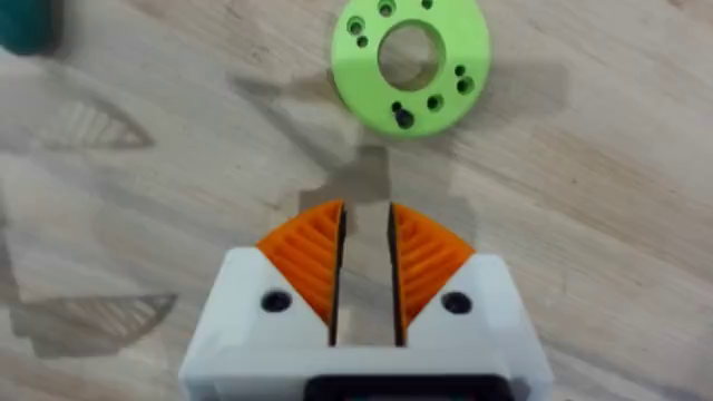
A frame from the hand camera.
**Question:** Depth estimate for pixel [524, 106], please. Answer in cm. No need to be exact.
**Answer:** 25 centimeters

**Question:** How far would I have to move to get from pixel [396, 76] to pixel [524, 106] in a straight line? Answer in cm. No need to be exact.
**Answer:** 8 centimeters

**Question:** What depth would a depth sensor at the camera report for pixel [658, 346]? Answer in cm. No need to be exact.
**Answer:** 29 centimeters

